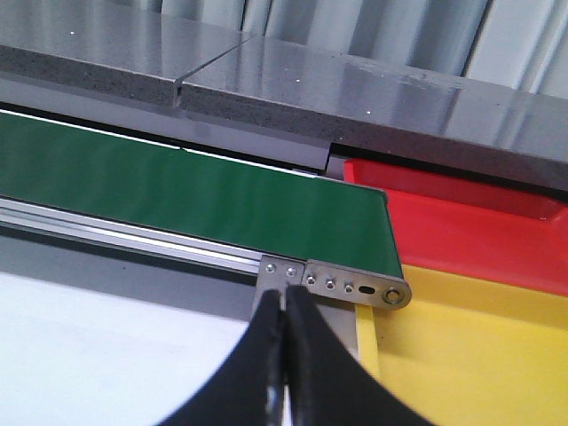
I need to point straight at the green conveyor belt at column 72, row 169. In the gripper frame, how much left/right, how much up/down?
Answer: left by 18.7 cm; down by 3.6 cm
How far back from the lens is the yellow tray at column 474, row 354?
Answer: 36.4 cm
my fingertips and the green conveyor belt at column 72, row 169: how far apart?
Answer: 33.0 cm
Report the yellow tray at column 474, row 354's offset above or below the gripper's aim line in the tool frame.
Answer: down by 17.4 cm
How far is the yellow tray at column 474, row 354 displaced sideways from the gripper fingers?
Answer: right by 15.5 cm
